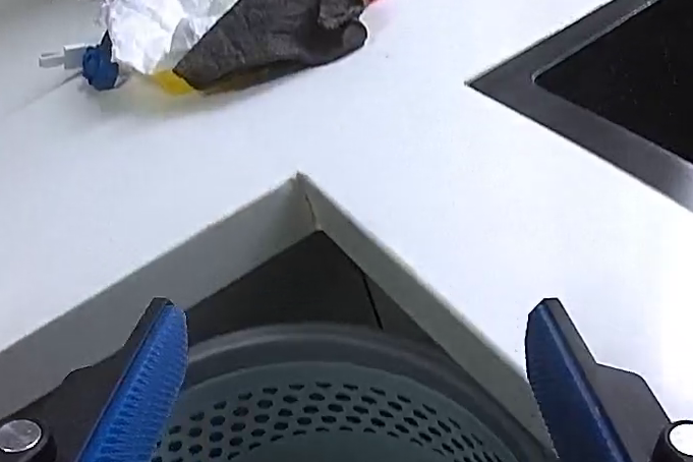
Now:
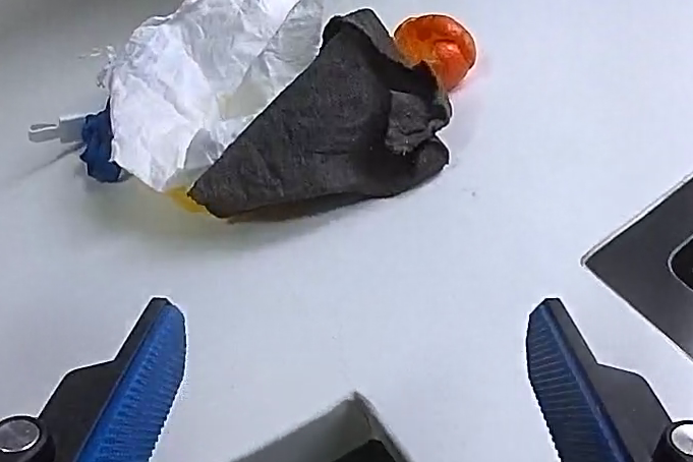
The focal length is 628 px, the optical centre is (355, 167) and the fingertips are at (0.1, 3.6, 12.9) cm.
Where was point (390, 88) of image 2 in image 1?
out of view
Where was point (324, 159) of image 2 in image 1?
[274, 36]
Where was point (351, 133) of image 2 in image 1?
[294, 19]
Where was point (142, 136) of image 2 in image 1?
[136, 40]
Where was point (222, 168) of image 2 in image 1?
[198, 50]
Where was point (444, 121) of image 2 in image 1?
[362, 7]
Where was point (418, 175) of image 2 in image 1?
[345, 46]
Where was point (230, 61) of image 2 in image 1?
out of view
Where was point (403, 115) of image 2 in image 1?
[330, 3]
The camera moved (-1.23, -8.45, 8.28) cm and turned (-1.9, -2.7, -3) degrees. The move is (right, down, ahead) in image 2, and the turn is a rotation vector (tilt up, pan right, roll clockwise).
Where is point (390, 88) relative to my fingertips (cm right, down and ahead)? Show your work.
In image 1: out of view, so can't triangulate
Estimated depth ≈ 27.8 cm
Right of the camera = (x - centre x) × depth / focal length = (390 - 355) × 27.8 / 628 = 1.5 cm
Down from the camera = (y - centre y) × depth / focal length = (88 - 167) × 27.8 / 628 = -3.5 cm
From the fingertips = (right, down, depth) - fingertips = (1.5, -3.5, 27.8) - (0.1, 3.6, 12.9) = (1.4, -7.1, 14.9) cm
Would the fingertips close on that exact spot? no
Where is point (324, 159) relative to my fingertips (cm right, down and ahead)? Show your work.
In image 1: (274, 36)
Lens distortion: small
Without the rotation = (274, 36) rotated by (1.9, 2.7, 3) degrees = (311, 11)
Parallax in y = 11 - 159 = -148 px
Pixels from centre = 11 - 167 = -156 px
Depth = (focal length × move down - pixels from centre × move ahead) / parallax = (628 × (-8.45) - (-156) × 8.28) / (-148) = (-5306.6 - (-1291.68)) / (-148) = -4014.92 / (-148) = 27.1 cm
Right of the camera = (x - centre x) × depth / focal length = (324 - 355) × 27.1 / 628 = -1.3 cm
Down from the camera = (y - centre y) × depth / focal length = (159 - 167) × 27.1 / 628 = -0.3 cm
From the fingertips = (right, down, depth) - fingertips = (-1.3, -0.3, 27.1) - (0.1, 3.6, 12.9) = (-1.4, -3.9, 14.2) cm
Would the fingertips close on that exact spot? no
